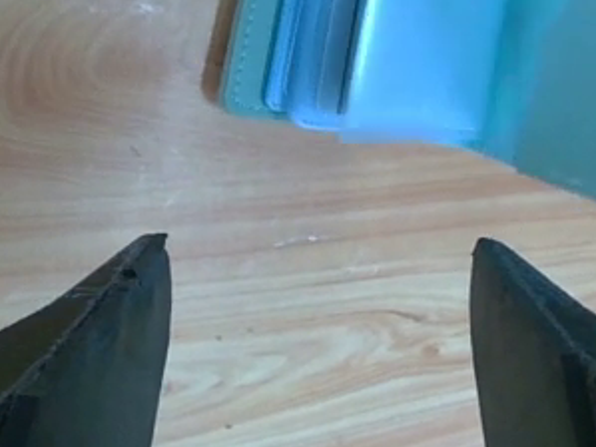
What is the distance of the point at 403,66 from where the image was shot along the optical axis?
206 mm

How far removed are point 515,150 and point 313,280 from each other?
0.067 metres

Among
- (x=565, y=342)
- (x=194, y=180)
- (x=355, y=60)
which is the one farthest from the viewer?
(x=194, y=180)

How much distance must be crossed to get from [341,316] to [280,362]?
0.88 inches

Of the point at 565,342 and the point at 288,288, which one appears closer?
the point at 565,342

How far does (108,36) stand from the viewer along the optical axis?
0.197 metres

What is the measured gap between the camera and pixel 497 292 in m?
0.128

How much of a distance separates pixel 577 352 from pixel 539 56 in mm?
140

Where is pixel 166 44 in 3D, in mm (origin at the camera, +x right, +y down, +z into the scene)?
(-31, -43, 204)

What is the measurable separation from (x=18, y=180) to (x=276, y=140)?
6.5 centimetres

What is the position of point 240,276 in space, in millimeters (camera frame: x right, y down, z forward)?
(-15, 14, 235)

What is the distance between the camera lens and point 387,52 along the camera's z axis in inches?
7.92

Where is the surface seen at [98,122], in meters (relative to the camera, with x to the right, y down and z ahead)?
(-0.047, -0.024, 0.203)

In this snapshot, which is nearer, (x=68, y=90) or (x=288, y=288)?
(x=68, y=90)

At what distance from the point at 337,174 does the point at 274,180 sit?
19mm

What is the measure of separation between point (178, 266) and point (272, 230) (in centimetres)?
2.7

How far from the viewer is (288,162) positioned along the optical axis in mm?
230

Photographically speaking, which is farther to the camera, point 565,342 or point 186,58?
point 186,58

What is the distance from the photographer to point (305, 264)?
0.244 metres

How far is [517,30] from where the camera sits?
22.3 cm

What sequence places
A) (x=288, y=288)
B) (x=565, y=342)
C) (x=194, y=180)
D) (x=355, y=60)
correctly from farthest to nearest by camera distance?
(x=288, y=288)
(x=194, y=180)
(x=355, y=60)
(x=565, y=342)

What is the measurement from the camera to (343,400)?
266 mm

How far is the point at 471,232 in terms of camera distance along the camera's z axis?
26.8cm
